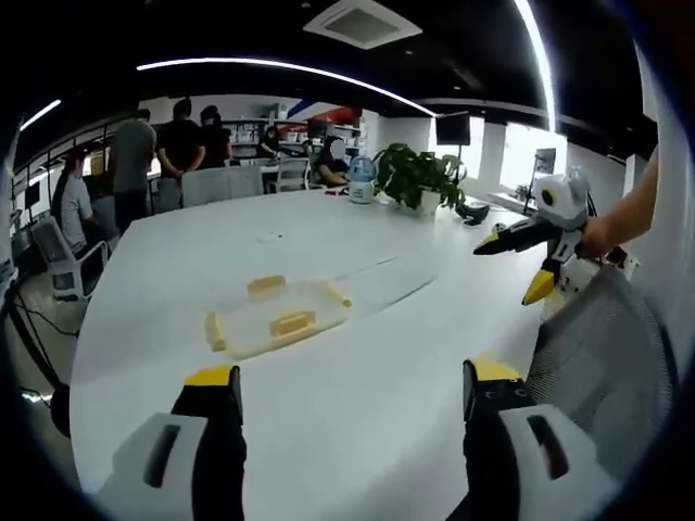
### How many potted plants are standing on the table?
one

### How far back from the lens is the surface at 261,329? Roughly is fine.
Seen from the camera, the surface at 261,329 lies at a depth of 28 cm.

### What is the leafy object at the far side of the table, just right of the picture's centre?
a potted plant

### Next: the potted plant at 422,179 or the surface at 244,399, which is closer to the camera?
Of the two, the potted plant at 422,179 and the surface at 244,399, the one nearest the camera is the surface at 244,399.

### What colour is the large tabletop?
white

